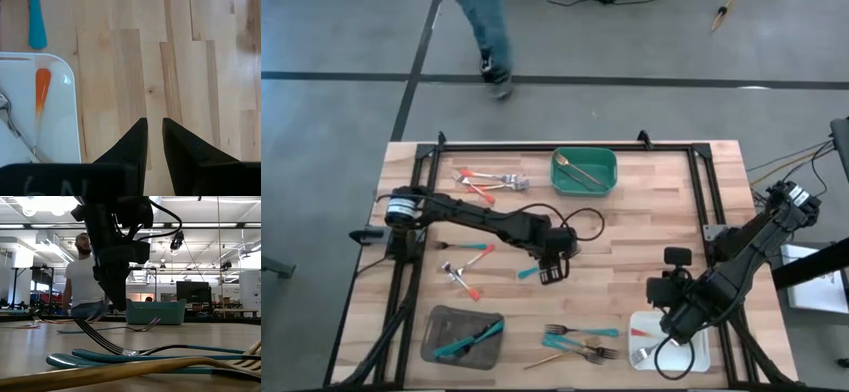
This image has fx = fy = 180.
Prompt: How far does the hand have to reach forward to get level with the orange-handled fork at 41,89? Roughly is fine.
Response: 12 cm

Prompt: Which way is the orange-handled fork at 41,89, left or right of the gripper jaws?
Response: left

